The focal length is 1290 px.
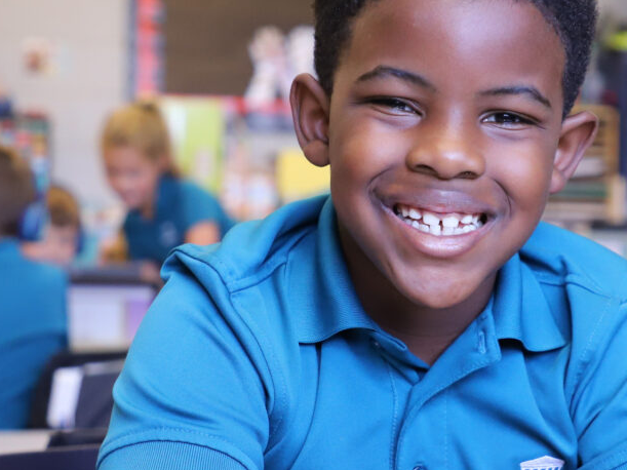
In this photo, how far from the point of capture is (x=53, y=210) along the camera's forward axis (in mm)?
3934

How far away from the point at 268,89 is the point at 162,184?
1913 mm

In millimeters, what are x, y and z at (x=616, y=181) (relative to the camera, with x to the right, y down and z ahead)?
(1159, -207, 4865)

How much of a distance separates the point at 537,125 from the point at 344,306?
190 millimetres

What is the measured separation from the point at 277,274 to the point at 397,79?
0.59ft

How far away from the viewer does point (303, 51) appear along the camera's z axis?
5.73m

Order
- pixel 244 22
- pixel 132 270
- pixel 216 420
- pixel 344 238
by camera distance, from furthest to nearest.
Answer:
pixel 244 22, pixel 132 270, pixel 344 238, pixel 216 420

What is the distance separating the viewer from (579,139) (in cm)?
103

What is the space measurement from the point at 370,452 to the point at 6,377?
1795 mm

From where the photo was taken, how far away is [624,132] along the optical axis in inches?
209

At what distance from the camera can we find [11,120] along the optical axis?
17.2 ft

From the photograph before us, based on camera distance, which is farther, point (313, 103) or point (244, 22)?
point (244, 22)

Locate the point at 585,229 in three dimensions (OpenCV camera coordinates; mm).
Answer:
(989, -21, 4631)

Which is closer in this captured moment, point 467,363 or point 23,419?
point 467,363

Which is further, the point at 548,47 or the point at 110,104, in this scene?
the point at 110,104

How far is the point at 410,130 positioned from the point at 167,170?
3031 millimetres

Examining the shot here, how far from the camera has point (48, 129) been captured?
5.47 m

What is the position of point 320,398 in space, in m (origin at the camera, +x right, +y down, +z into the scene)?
(0.01, 0.11, 0.91)

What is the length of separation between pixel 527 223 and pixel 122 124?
296 cm

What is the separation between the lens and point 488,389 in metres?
0.94

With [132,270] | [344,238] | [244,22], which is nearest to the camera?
[344,238]

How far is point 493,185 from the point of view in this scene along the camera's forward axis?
895 millimetres

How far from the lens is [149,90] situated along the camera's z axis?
18.8 ft
